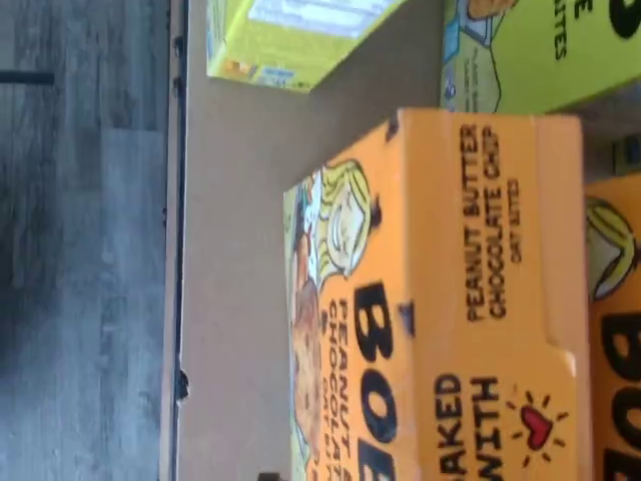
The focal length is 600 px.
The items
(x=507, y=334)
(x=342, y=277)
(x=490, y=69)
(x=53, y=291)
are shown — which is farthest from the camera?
(x=53, y=291)

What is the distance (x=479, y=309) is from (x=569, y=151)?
0.047 meters

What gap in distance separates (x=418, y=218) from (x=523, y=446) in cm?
5.9

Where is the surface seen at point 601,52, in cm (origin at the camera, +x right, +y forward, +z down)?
(9.1, 20.3, -6.6)

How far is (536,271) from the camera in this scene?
0.147 meters

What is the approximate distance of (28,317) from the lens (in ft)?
2.991

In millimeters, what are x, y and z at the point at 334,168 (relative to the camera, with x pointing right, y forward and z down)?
(2, 199, -27)

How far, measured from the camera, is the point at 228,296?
0.277m

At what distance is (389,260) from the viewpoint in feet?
0.485

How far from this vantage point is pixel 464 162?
14.5 cm

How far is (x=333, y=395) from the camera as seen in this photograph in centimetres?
19.3

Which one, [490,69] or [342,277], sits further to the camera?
[490,69]

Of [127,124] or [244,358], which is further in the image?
[127,124]

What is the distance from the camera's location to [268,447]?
277 mm

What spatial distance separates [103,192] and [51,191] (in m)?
0.074

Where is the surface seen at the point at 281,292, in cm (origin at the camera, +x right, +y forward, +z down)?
(-2.2, 28.3, 1.9)

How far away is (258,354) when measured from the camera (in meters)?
0.279

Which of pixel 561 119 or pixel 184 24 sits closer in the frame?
pixel 561 119

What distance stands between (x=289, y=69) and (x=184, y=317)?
118mm

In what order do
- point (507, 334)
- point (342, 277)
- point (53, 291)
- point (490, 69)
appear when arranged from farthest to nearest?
1. point (53, 291)
2. point (490, 69)
3. point (342, 277)
4. point (507, 334)

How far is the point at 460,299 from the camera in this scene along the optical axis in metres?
0.142

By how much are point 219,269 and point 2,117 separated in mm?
809

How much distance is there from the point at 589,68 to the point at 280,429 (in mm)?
196
